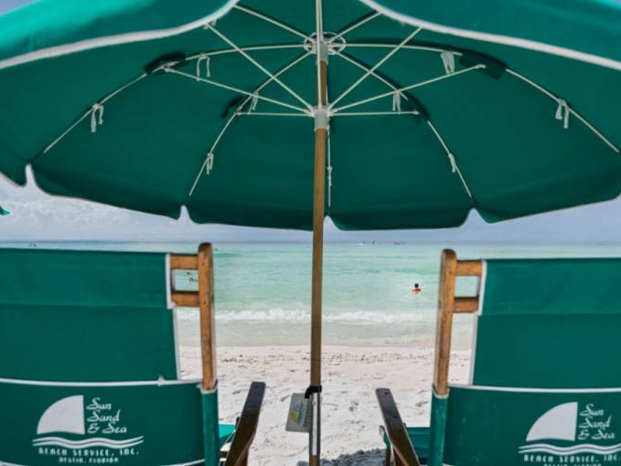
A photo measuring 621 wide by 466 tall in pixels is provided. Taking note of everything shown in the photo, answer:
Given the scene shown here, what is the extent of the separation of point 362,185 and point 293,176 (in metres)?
0.49

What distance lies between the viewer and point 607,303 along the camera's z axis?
1220mm

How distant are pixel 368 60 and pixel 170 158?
1.33 metres

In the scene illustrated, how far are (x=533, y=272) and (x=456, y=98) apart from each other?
144 centimetres

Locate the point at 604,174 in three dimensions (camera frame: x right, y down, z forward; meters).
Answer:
(1.60, -0.32, 2.25)

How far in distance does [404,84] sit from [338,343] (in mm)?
5746

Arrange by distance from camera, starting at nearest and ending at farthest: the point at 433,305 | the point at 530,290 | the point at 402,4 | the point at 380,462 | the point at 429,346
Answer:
1. the point at 402,4
2. the point at 530,290
3. the point at 380,462
4. the point at 429,346
5. the point at 433,305

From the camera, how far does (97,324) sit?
4.23ft

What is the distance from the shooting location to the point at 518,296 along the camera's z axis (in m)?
1.21

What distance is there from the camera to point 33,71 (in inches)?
65.1

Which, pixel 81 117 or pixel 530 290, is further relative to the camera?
pixel 81 117

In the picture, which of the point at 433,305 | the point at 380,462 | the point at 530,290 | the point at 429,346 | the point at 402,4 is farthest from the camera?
the point at 433,305

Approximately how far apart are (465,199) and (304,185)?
1115 millimetres

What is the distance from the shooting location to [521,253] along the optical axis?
45.5m

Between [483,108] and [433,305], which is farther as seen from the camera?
[433,305]

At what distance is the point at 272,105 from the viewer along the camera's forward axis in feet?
8.56

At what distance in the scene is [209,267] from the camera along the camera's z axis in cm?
121

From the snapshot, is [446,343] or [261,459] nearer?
[446,343]

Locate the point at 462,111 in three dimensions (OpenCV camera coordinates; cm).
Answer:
(87, -69, 237)

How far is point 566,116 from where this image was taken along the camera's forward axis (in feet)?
6.06

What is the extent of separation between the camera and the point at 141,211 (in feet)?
9.42

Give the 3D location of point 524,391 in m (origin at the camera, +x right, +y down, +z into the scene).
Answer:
(0.68, 0.50, 1.31)

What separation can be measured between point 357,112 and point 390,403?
162cm
